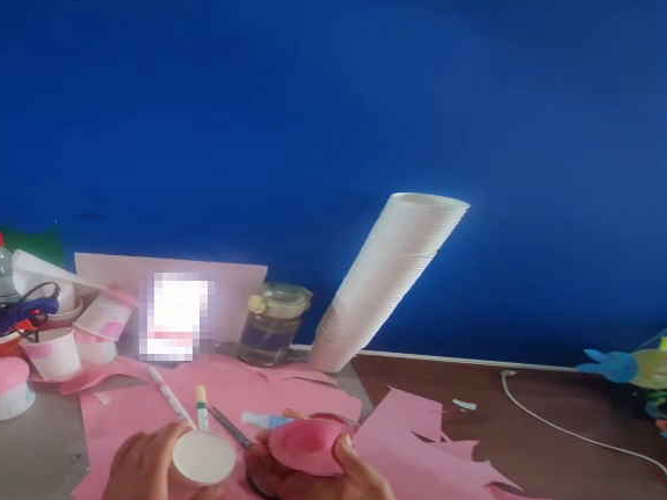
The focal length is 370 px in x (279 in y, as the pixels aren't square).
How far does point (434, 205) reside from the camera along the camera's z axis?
439 mm

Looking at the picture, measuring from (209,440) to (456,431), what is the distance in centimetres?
34.9

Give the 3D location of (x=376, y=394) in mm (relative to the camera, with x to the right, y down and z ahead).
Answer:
(62, 258, 534)

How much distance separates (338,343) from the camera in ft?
1.678

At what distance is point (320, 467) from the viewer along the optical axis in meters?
0.305

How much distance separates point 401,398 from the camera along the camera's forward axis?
538mm

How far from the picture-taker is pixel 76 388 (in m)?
0.351

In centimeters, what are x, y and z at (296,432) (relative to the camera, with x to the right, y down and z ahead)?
(-2.2, 20.8, 30.9)

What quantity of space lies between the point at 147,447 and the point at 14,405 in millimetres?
213

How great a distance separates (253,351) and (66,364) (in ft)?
0.848

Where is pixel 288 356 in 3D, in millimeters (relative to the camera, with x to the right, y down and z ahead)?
(-55, 208, 560)

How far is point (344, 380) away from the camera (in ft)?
1.791

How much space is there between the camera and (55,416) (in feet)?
1.013

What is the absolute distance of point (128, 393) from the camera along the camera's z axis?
1.237 feet

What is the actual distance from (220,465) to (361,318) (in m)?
0.286

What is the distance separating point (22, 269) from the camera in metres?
0.344

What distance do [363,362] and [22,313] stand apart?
0.499 metres
